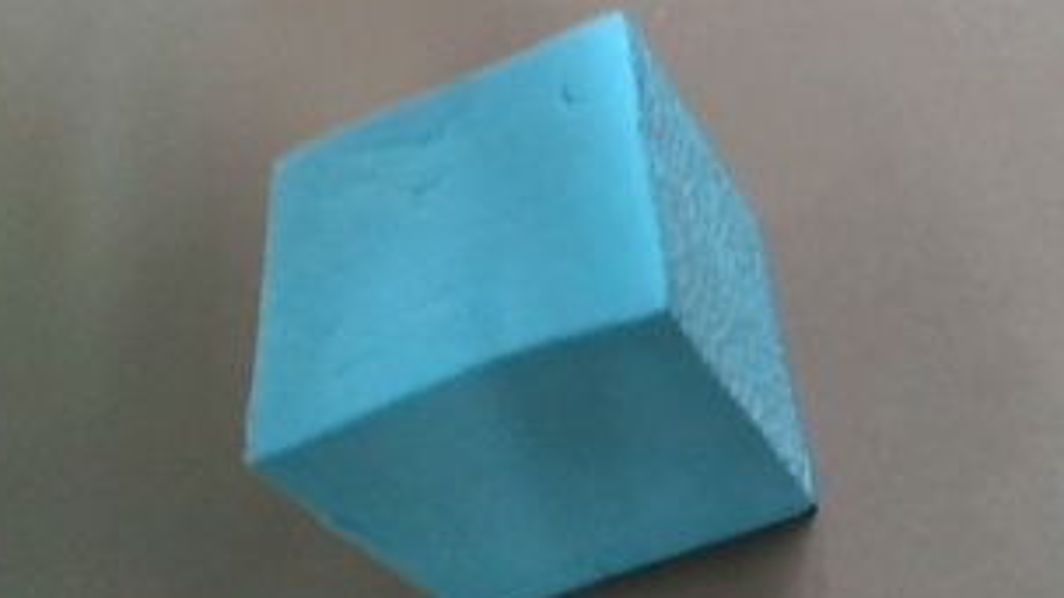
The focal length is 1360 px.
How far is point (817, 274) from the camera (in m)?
0.237
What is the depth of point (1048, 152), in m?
0.232
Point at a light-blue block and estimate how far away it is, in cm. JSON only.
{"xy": [519, 386], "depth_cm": 17.7}
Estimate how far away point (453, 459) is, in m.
0.186
